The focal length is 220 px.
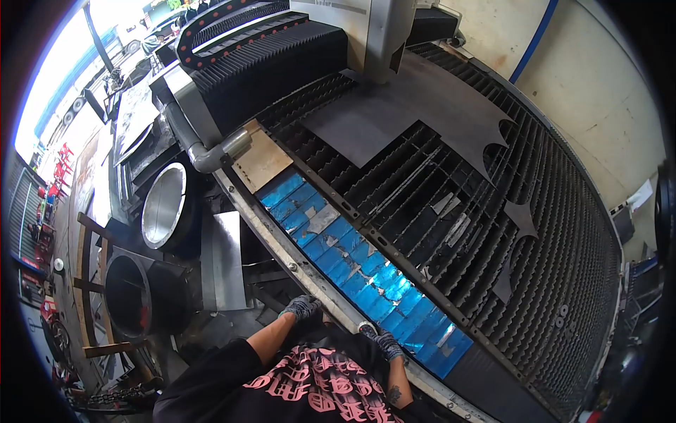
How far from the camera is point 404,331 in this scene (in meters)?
0.704

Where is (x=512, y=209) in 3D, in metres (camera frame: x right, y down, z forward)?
(0.925, -0.027, 0.902)

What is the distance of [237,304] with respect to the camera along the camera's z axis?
4.243ft

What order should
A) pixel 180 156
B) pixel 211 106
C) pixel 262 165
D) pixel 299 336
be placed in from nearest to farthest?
pixel 299 336, pixel 211 106, pixel 262 165, pixel 180 156

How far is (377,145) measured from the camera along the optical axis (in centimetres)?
97.0

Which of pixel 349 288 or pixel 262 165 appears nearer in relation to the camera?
pixel 349 288

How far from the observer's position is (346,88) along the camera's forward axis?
1153 millimetres

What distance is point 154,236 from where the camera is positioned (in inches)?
46.77

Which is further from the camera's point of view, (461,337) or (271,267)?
(271,267)

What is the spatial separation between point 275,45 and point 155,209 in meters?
1.463

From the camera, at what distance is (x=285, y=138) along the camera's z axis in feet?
3.322

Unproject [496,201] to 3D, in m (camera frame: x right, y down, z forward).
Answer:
(0.976, -0.082, 1.109)

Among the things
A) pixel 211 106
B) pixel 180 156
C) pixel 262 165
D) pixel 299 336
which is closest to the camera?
pixel 299 336

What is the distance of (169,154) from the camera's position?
4.606ft

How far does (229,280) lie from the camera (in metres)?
1.455

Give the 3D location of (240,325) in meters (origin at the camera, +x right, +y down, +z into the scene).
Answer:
(-0.732, 0.806, 1.306)

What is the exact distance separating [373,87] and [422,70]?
1.826 ft

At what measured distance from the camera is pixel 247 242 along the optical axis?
54.19 inches

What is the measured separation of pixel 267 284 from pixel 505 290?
149.3cm

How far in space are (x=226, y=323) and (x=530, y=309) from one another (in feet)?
6.464

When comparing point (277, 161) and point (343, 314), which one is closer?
point (343, 314)

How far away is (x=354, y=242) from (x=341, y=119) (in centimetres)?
64.0

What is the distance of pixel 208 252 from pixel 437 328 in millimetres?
1541
